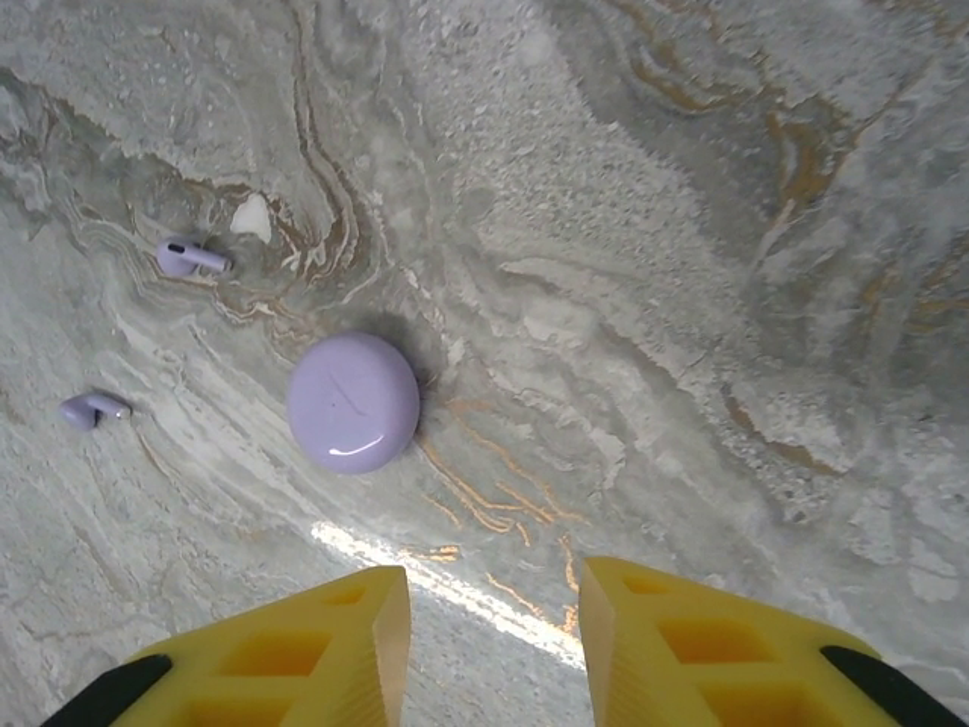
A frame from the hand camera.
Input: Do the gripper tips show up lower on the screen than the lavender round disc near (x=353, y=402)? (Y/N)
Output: Y
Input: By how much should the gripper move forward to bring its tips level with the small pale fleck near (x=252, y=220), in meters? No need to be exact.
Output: 0.17 meters
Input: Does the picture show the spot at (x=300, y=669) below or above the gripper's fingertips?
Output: below
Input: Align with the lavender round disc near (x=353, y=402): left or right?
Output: left
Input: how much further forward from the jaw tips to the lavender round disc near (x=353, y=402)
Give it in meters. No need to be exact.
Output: 0.10 meters
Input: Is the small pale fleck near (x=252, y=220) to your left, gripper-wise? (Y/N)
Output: Y
